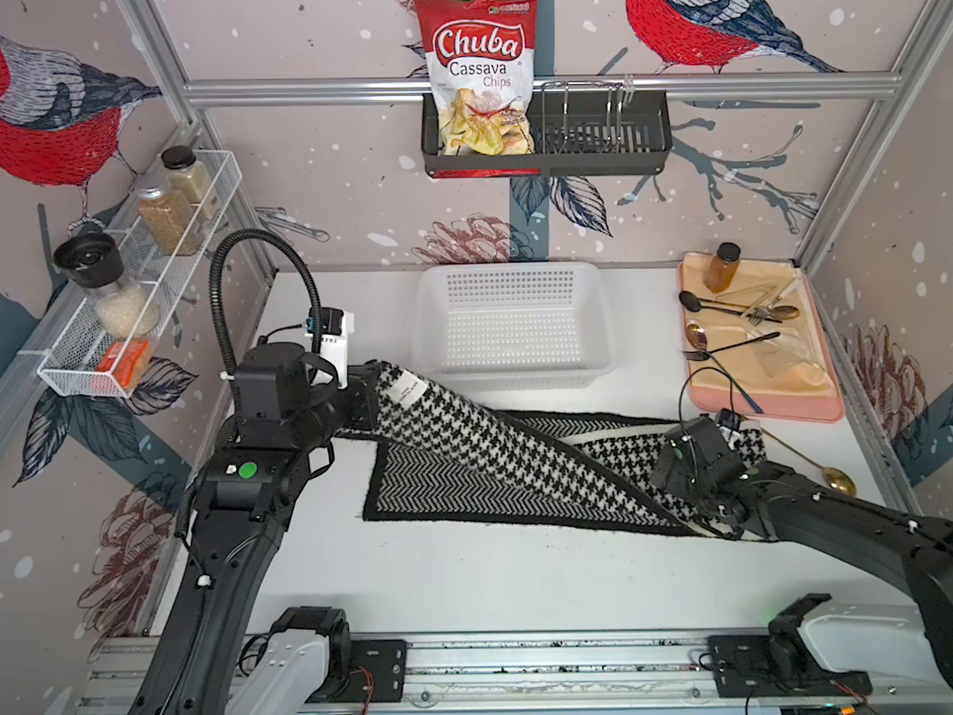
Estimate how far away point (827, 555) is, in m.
0.57
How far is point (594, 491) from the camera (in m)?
0.88
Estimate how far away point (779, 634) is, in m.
0.67
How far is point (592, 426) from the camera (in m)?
0.98
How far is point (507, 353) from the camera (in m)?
1.08
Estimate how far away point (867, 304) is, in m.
1.08
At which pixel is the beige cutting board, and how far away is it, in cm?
(763, 331), 111.3 cm
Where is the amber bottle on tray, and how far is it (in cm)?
(720, 272), 114.6 cm
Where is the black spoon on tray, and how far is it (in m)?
(688, 300), 1.150 m
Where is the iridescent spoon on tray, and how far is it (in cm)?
(779, 310), 113.3 cm
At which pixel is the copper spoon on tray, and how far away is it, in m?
(694, 334), 1.081 m
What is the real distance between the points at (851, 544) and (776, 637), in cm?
23.4
